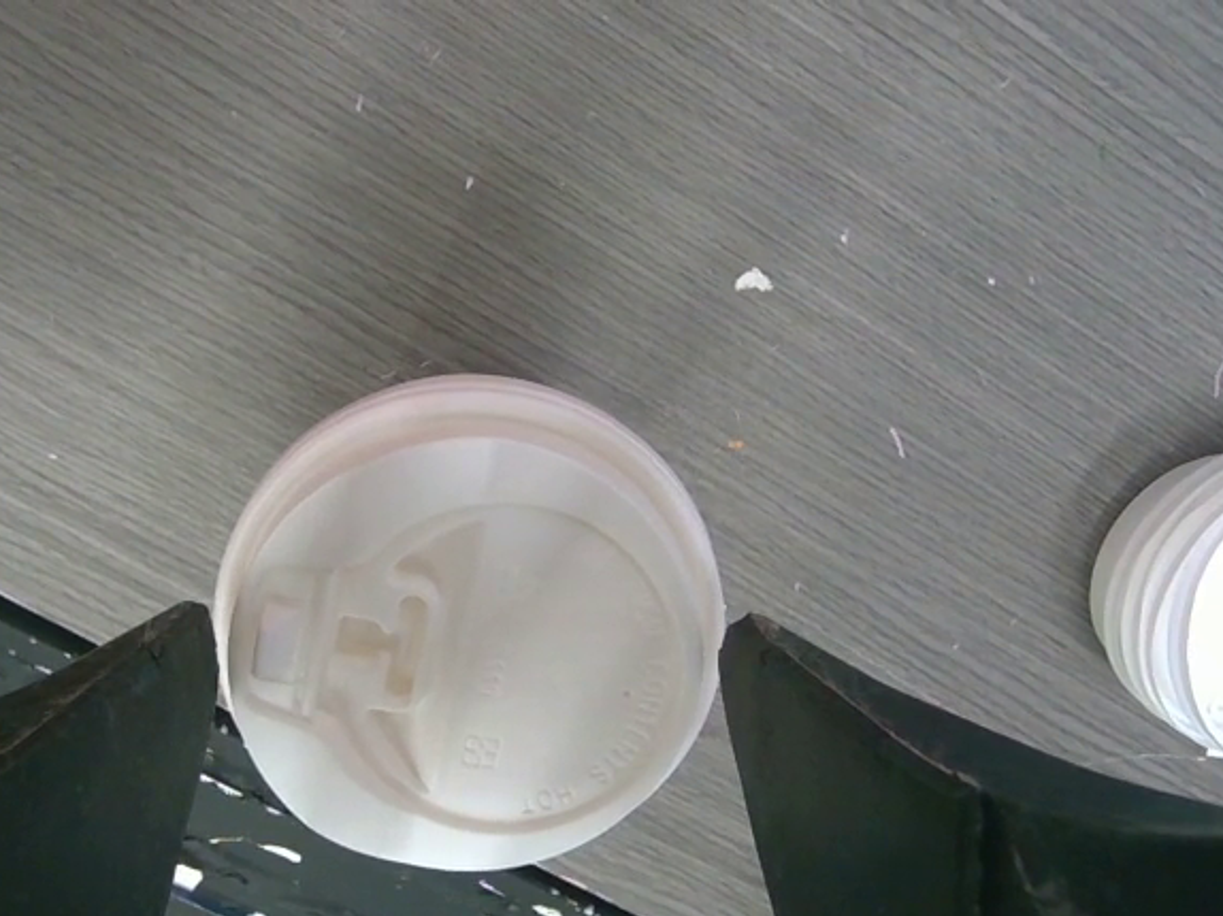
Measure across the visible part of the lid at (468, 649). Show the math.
Real size ≈ 8.5 cm
Edge pixels: (468, 378), (468, 868)
Size in the image = 868 − 378 = 490 px
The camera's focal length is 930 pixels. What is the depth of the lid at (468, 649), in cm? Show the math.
Depth = focal length × real size / size in the image = 930 × 8.5 / 490 = 16.1 cm
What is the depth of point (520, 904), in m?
0.31
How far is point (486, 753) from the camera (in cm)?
15.8
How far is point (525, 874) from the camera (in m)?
0.31
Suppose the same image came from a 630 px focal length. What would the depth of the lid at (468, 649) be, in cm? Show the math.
Depth = focal length × real size / size in the image = 630 × 8.5 / 490 = 10.9 cm
